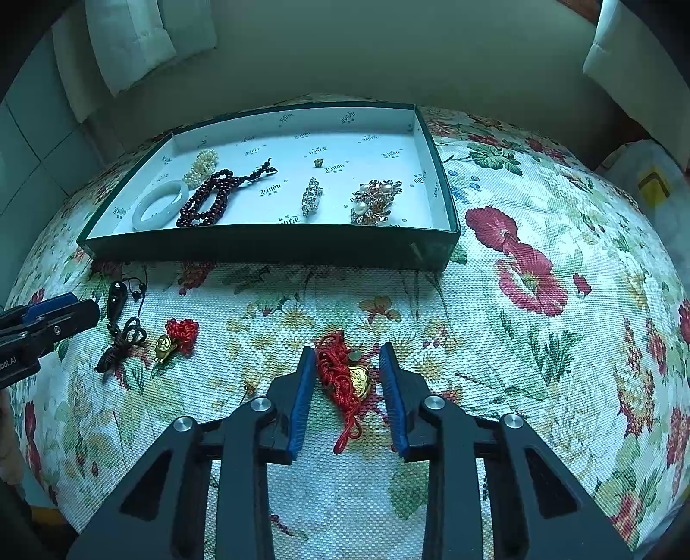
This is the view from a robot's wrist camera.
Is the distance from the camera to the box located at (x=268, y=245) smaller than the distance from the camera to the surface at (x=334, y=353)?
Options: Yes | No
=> No
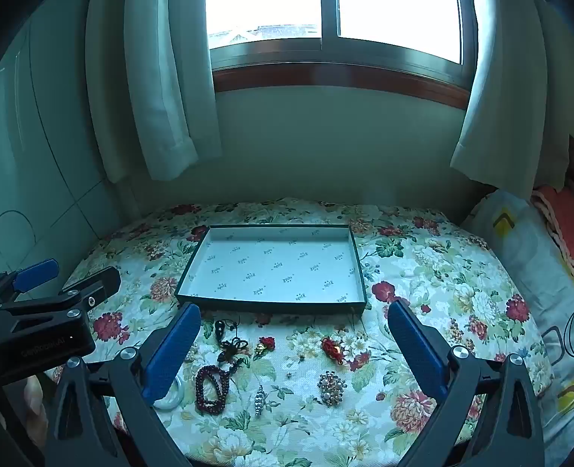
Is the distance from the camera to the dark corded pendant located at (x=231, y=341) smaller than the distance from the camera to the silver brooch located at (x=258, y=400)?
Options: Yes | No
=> No
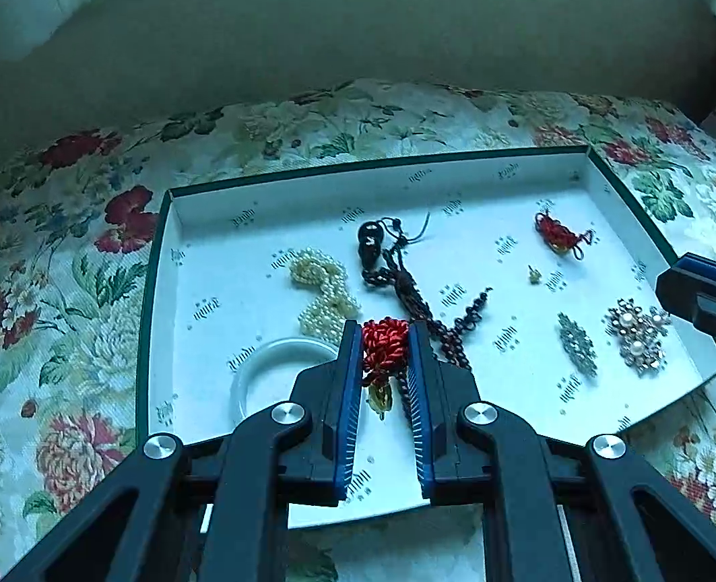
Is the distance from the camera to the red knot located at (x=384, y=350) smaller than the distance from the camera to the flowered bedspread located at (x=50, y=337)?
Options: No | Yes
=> Yes
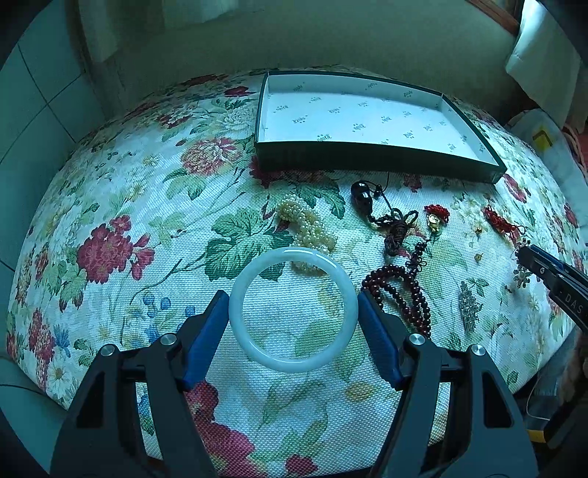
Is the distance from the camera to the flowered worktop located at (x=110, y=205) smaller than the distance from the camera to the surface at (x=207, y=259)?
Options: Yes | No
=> No
